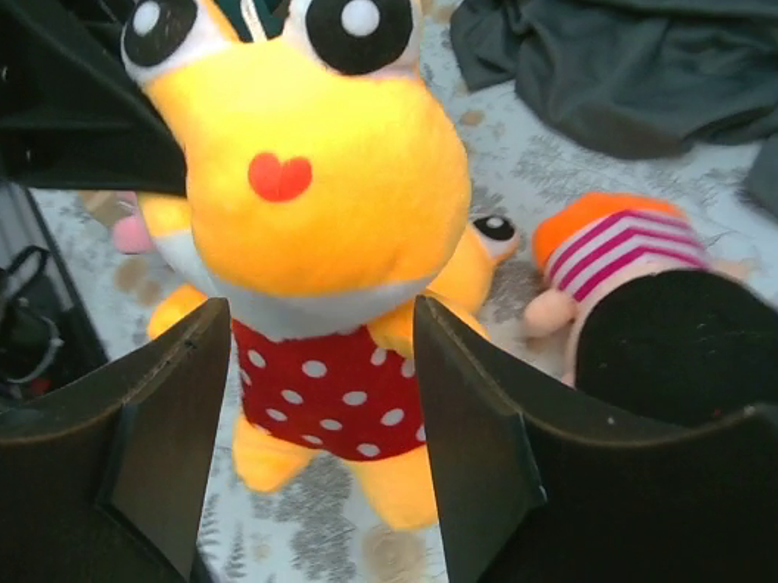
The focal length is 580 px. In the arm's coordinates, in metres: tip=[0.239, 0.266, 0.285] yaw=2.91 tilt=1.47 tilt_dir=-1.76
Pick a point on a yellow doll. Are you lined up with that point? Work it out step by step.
Yellow doll: pixel (323, 214)
Going straight down, the gripper lands at: (496, 490)
Gap right in the image ≈ 0.005 m (as if seen from straight overhead; perspective puts the point's pixel left of the landing spot)
Gap up in the image ≈ 0.021 m
Image right, in the arm's axes = (cos(yaw), sin(yaw)) = (cos(2.91), sin(2.91)) = (-0.973, 0.230)
Image up, in the arm's axes = (-sin(yaw), cos(yaw)) = (-0.230, -0.973)
Move = gap right * image right + gap up * image up = 0.005 * (-0.973, 0.230) + 0.021 * (-0.230, -0.973) = (-0.010, -0.019) m
New position = tip + move = (0.239, 0.266) + (-0.010, -0.019) = (0.229, 0.247) m
Distance to move = sqrt((-0.010)^2 + (-0.019)^2) = 0.021 m
Lined up (within 0.02 m)? 0.021 >= 0.02, so no
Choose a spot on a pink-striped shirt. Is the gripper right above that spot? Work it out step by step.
Pink-striped shirt: pixel (628, 237)
Going straight down, the gripper lands at: (496, 490)
Gap right in the image ≈ 0.104 m
Gap up in the image ≈ 0.115 m
Image right, in the arm's axes = (cos(yaw), sin(yaw)) = (cos(2.91), sin(2.91)) = (-0.973, 0.230)
Image up, in the arm's axes = (-sin(yaw), cos(yaw)) = (-0.230, -0.973)
Move = gap right * image right + gap up * image up = 0.104 * (-0.973, 0.230) + 0.115 * (-0.230, -0.973) = (-0.128, -0.088) m
New position = tip + move = (0.239, 0.266) + (-0.128, -0.088) = (0.111, 0.178) m
Distance to move = sqrt((-0.128)^2 + (-0.088)^2) = 0.155 m
Lined up (within 0.02 m)? 0.155 >= 0.02, so no
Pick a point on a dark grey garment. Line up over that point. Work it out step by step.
Dark grey garment: pixel (652, 49)
Going straight down, the gripper lands at: (496, 490)
Gap right in the image ≈ 0.167 m
Gap up in the image ≈ 0.293 m
Image right, in the arm's axes = (cos(yaw), sin(yaw)) = (cos(2.91), sin(2.91)) = (-0.973, 0.230)
Image up, in the arm's axes = (-sin(yaw), cos(yaw)) = (-0.230, -0.973)
Move = gap right * image right + gap up * image up = 0.167 * (-0.973, 0.230) + 0.293 * (-0.230, -0.973) = (-0.230, -0.247) m
New position = tip + move = (0.239, 0.266) + (-0.230, -0.247) = (0.009, 0.019) m
Distance to move = sqrt((-0.230)^2 + (-0.247)^2) = 0.338 m
Already lined up (within 0.02 m)? 0.338 >= 0.02, so no
